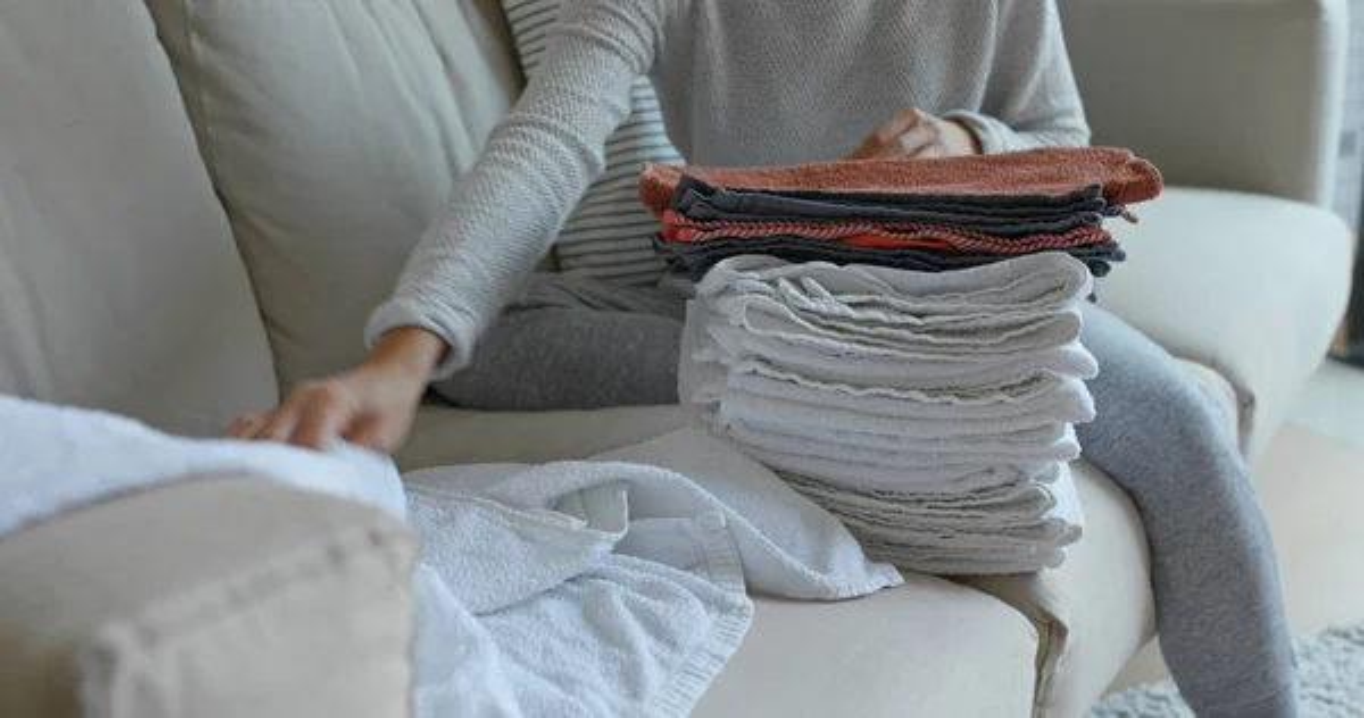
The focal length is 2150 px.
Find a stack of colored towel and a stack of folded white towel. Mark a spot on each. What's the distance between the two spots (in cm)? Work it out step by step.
Stack of colored towel: at (901, 212), depth ≈ 131.7 cm
Stack of folded white towel: at (908, 398), depth ≈ 129.7 cm
Gap across the image ≈ 11.4 cm
Depth gap = 131.7 - 129.7 = 2.0 cm
Total distance = √(gap across the image² + depth gap²) = √(11.4² + 2.0²) = 11.6 cm
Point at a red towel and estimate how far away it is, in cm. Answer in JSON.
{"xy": [935, 176], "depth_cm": 136.9}
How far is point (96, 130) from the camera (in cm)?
146.3
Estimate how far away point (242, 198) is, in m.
1.582
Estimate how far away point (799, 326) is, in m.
1.309
